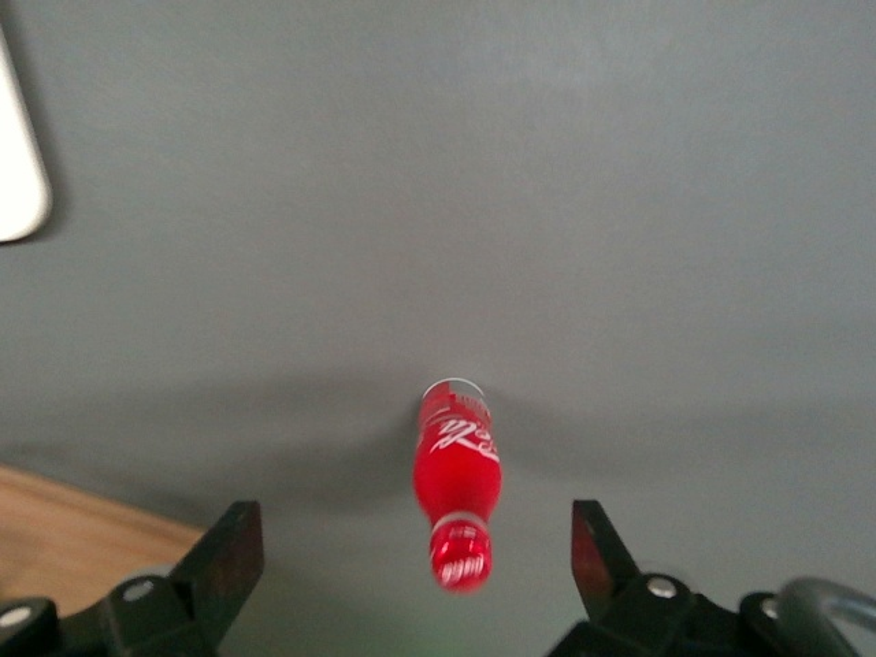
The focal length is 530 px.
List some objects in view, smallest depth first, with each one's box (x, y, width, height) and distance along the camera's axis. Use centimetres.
red soda bottle: [413, 379, 88, 214]; 28.0 cm
white plastic object: [0, 31, 51, 211]; 36.7 cm

